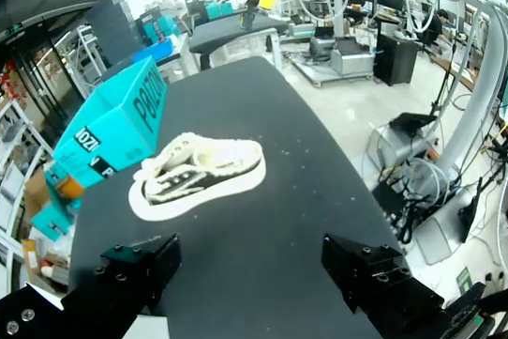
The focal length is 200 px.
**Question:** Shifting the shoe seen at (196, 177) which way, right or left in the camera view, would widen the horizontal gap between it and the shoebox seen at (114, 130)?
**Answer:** right

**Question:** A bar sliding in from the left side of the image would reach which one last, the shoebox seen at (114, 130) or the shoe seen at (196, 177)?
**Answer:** the shoe

